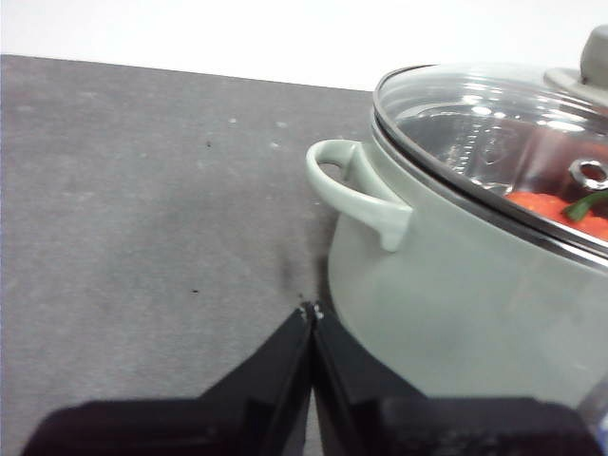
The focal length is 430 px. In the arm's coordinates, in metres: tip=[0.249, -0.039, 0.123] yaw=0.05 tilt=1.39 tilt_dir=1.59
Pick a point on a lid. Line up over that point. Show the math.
Lid: at (485, 123)
Spot straight below the gripper: below the picture
Gap right in the picture ≈ 0.132 m
Gap up in the picture ≈ 0.219 m
Picture right, in the arm's axes = (cos(yaw), sin(yaw)) = (cos(0.05), sin(0.05)) = (0.999, 0.050)
Picture up, in the arm's axes = (-sin(yaw), cos(yaw)) = (-0.050, 0.999)
Move = gap right · picture right + gap up · picture up = 0.132 · (0.999, 0.050) + 0.219 · (-0.050, 0.999) = (0.121, 0.225) m
New position = tip + move = (0.249, -0.039) + (0.121, 0.225) = (0.370, 0.186) m
Length of the move = √(0.121² + 0.225²) = 0.255 m
Lined up before moving (within 0.02 m)? 0.255 ≥ 0.02, so no
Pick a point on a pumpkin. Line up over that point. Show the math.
Pumpkin: at (560, 211)
Spot straight below the gripper: below the picture
Gap right in the picture ≈ 0.164 m
Gap up in the picture ≈ 0.143 m
Picture right, in the arm's axes = (cos(yaw), sin(yaw)) = (cos(0.05), sin(0.05)) = (0.999, 0.050)
Picture up, in the arm's axes = (-sin(yaw), cos(yaw)) = (-0.050, 0.999)
Move = gap right · picture right + gap up · picture up = 0.164 · (0.999, 0.050) + 0.143 · (-0.050, 0.999) = (0.157, 0.151) m
New position = tip + move = (0.249, -0.039) + (0.157, 0.151) = (0.406, 0.112) m
Length of the move = √(0.157² + 0.151²) = 0.218 m
Lined up before moving (within 0.02 m)? 0.218 ≥ 0.02, so no
